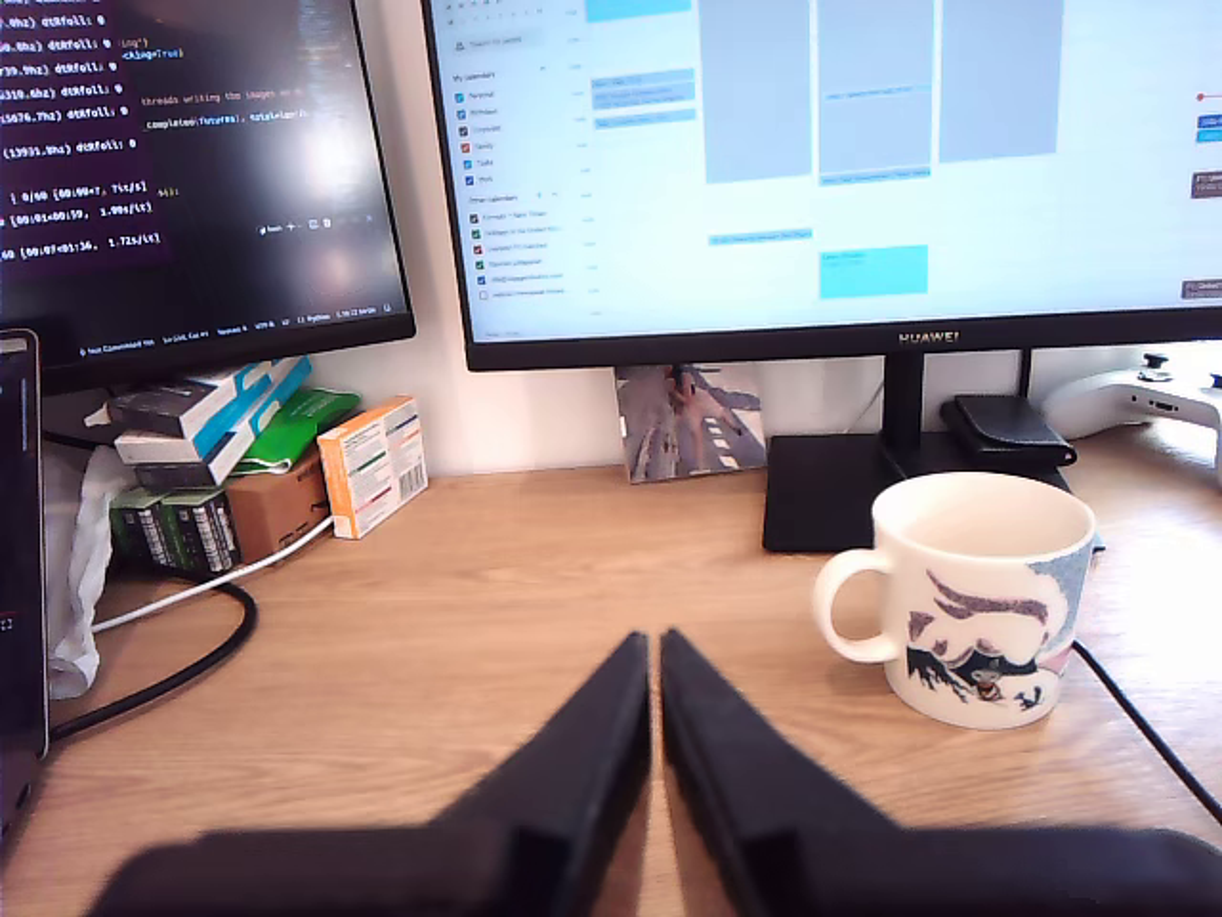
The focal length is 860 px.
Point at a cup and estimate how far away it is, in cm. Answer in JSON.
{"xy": [974, 598], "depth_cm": 30.8}
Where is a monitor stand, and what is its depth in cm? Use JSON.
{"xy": [850, 488], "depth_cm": 53.6}
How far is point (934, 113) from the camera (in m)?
0.427
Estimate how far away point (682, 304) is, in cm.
48.5
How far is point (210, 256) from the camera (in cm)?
51.0
